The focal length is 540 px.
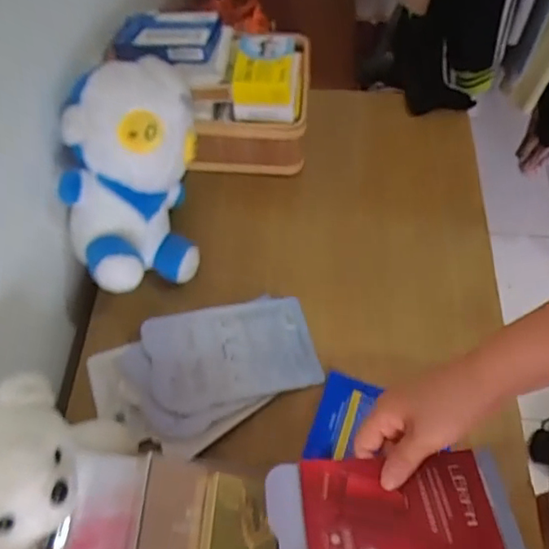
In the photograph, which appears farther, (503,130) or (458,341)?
(503,130)

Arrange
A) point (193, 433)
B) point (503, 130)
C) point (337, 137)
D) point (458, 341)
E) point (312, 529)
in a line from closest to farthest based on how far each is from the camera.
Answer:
1. point (312, 529)
2. point (193, 433)
3. point (458, 341)
4. point (337, 137)
5. point (503, 130)

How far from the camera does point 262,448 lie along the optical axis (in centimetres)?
61.4

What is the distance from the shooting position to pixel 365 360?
651 millimetres

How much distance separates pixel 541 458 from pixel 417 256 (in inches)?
25.01

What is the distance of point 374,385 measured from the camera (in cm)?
62.3

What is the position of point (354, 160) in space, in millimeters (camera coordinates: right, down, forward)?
(120, -170, 813)

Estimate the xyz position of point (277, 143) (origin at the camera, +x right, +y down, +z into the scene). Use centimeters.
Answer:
(0.4, -17.7, 73.7)

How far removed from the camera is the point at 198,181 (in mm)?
777

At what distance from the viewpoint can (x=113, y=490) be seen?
0.476 meters

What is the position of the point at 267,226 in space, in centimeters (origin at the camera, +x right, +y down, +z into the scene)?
(-1.0, -6.7, 74.8)

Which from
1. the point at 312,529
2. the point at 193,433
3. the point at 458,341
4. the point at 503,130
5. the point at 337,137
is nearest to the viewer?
the point at 312,529

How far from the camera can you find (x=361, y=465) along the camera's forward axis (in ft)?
1.445

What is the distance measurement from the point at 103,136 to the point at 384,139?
429mm

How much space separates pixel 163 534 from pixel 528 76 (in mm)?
892

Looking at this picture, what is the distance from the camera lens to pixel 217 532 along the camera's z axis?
0.462 metres

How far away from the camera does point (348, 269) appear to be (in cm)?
73.8

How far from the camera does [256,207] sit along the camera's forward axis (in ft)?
2.490

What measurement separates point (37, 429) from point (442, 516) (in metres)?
0.324

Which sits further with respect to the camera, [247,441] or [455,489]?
[247,441]

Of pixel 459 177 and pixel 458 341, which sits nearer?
pixel 458 341

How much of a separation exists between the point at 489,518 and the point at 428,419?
91mm

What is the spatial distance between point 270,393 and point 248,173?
0.330m
